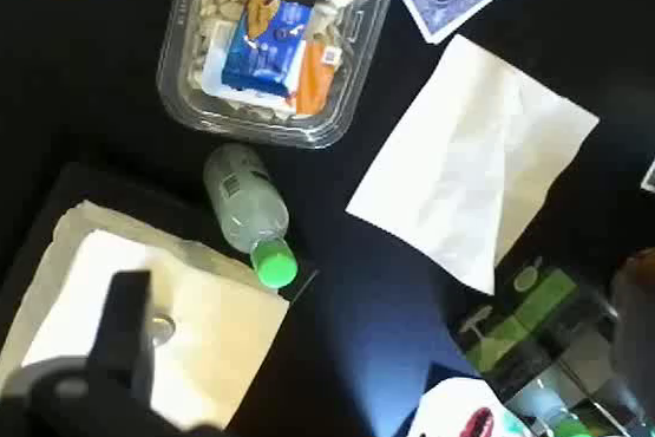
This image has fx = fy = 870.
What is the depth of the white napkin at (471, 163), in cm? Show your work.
True span ~ 16.6 cm
Edges: (419, 249), (526, 75)
Span in pixels = sqrt((526 - 419)**2 + (249 - 75)**2) = 204 px
Distance from the camera = focal length * true span / span in pixels = 870 * 16.6 / 204 = 70.8 cm
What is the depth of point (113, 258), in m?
0.597
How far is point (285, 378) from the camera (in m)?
0.786
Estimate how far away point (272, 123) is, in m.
0.614
